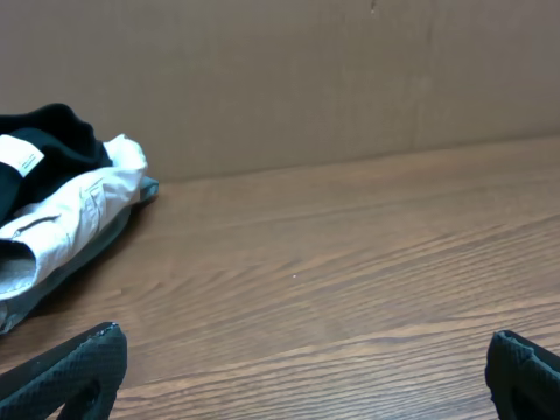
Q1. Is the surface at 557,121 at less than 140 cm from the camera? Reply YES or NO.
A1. YES

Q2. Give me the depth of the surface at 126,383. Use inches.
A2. about 11.7 in

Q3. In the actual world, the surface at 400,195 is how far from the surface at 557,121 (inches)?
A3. about 17.2 in

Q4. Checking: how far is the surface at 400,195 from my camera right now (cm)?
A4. about 53.0 cm

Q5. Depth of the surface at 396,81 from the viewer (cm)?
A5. about 59.6 cm

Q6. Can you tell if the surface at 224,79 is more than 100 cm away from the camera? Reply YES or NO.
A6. NO

